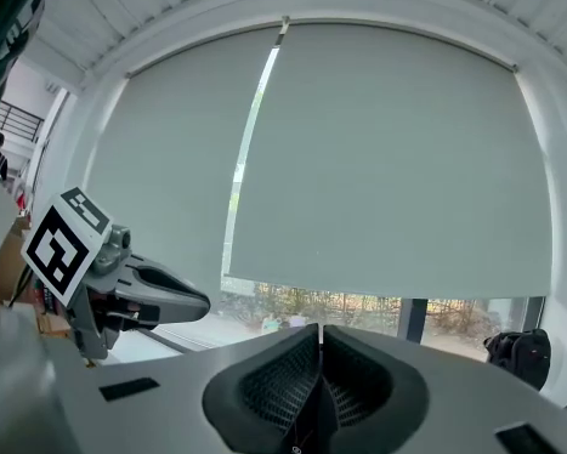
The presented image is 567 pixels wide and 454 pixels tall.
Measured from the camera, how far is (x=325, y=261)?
73.6 centimetres

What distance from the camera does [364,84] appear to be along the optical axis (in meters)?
0.777

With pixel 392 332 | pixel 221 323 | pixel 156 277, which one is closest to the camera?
pixel 156 277

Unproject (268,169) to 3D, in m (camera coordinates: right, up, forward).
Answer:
(-0.072, 0.268, 0.850)

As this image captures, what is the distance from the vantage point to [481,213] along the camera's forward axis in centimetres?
56.3

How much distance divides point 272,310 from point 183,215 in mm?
723

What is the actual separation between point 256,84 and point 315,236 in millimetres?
946

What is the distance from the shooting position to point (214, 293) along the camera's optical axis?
0.870 m

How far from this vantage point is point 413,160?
68.0cm

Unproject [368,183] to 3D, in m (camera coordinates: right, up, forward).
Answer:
(0.360, 0.190, 0.724)

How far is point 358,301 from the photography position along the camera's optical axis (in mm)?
895

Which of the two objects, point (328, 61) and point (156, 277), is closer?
point (156, 277)

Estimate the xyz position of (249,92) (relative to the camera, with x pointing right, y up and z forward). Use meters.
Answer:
(-0.224, 0.771, 0.950)

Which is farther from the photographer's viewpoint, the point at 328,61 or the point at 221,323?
the point at 221,323

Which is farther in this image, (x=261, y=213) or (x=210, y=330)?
(x=210, y=330)

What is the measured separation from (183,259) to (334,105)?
43.35 inches

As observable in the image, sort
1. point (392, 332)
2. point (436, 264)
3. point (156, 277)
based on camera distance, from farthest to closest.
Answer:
point (392, 332) → point (436, 264) → point (156, 277)

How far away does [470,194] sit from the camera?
23.14 inches

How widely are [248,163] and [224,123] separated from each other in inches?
12.94

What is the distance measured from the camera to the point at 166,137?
3.573ft

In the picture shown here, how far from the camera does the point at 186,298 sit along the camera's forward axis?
19.3 centimetres

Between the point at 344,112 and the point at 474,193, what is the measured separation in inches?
29.96

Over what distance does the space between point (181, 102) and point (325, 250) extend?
1.365m
